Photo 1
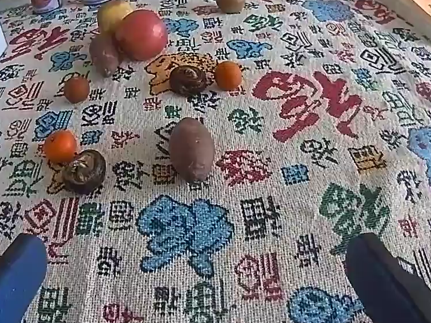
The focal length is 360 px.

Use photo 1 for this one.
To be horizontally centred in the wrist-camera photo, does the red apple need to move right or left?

right

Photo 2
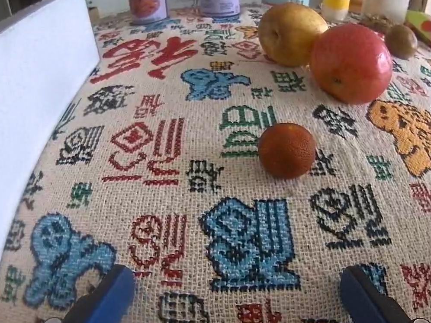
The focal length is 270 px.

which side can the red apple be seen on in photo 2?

right

